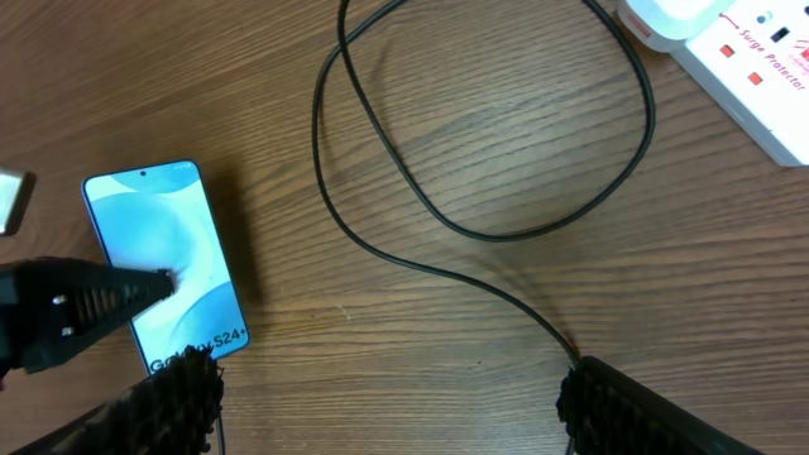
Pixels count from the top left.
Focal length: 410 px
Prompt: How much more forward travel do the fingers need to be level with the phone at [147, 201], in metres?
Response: around 0.202 metres

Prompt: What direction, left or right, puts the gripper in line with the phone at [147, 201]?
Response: left

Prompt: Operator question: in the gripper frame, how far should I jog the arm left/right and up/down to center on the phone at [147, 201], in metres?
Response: left by 0.185 metres, then down by 0.035 metres

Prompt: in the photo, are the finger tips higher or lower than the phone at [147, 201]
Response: lower

